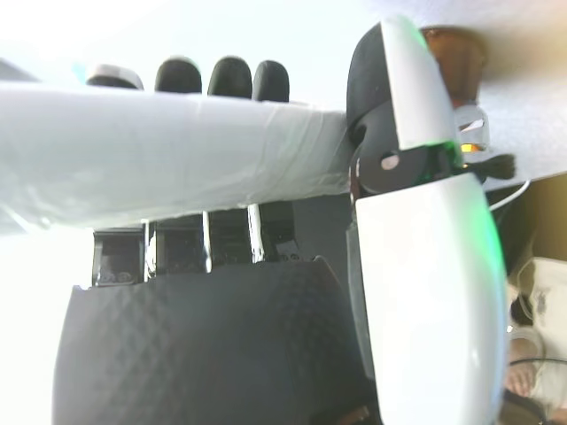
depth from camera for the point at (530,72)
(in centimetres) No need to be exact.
16
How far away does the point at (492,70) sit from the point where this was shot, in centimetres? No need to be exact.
17
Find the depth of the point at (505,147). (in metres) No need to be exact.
0.27
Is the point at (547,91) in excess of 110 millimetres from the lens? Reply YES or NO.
YES
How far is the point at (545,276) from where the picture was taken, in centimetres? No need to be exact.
87
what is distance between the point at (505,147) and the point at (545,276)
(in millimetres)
893
